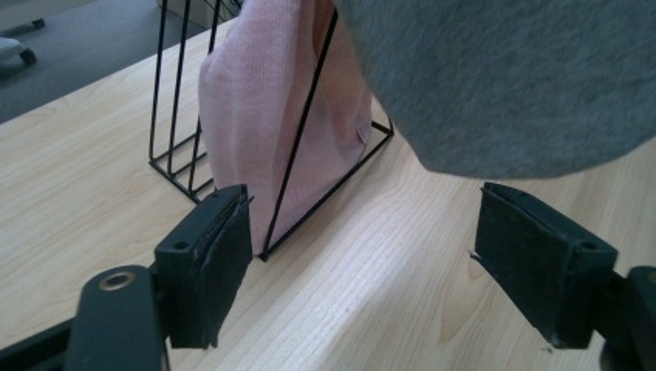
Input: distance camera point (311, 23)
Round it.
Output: 17 cm.
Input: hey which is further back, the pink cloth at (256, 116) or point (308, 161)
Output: Point (308, 161).
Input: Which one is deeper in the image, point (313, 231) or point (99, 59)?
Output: Point (99, 59).
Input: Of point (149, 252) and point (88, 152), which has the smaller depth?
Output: Point (149, 252).
